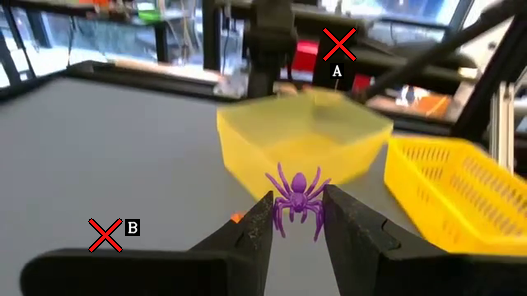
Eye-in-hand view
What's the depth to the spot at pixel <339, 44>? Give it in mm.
It's about 740 mm away.

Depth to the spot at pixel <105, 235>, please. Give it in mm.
225 mm from the camera.

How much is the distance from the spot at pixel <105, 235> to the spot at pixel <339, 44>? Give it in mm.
I get 718 mm.

